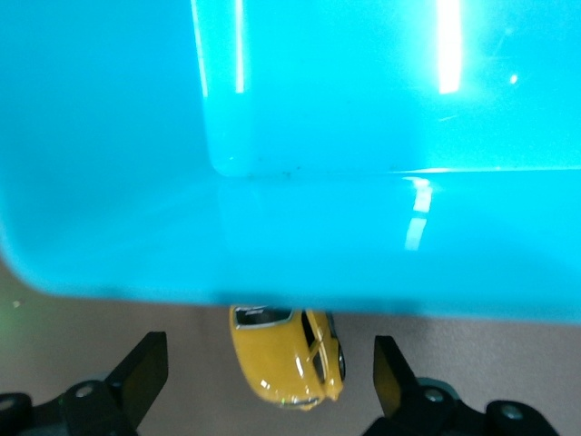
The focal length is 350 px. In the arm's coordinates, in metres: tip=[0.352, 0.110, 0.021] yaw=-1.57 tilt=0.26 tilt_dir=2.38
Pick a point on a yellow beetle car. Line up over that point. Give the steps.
Yellow beetle car: at (289, 353)
Spot straight below the gripper: (271, 354)
Offset right in the image ~ 0.010 m
Offset up in the image ~ 0.004 m
Image right, in the arm's axes = (cos(yaw), sin(yaw)) = (cos(-1.57), sin(-1.57)) = (0.001, -1.000)
Image up, in the arm's axes = (-sin(yaw), cos(yaw)) = (1.000, 0.001)
Move = offset right * image right + offset up * image up = 0.010 * (0.001, -1.000) + 0.004 * (1.000, 0.001) = (0.004, -0.010) m
Goal = tip + move = (0.352, 0.110) + (0.004, -0.010) = (0.356, 0.100) m
Length of the move = sqrt(0.004**2 + (-0.010)**2) = 0.011 m
Lined up before moving (within 0.02 m)? 0.011 < 0.02, so yes
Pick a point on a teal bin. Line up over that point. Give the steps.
Teal bin: at (374, 154)
Spot straight below the gripper: (271, 354)
Offset right in the image ~ 0.044 m
Offset up in the image ~ 0.089 m
Image right, in the arm's axes = (cos(yaw), sin(yaw)) = (cos(-1.57), sin(-1.57)) = (0.001, -1.000)
Image up, in the arm's axes = (-sin(yaw), cos(yaw)) = (1.000, 0.001)
Move = offset right * image right + offset up * image up = 0.044 * (0.001, -1.000) + 0.089 * (1.000, 0.001) = (0.089, -0.044) m
Goal = tip + move = (0.352, 0.110) + (0.089, -0.044) = (0.441, 0.066) m
Length of the move = sqrt(0.089**2 + (-0.044)**2) = 0.099 m
Lined up before moving (within 0.02 m)? 0.099 >= 0.02, so no
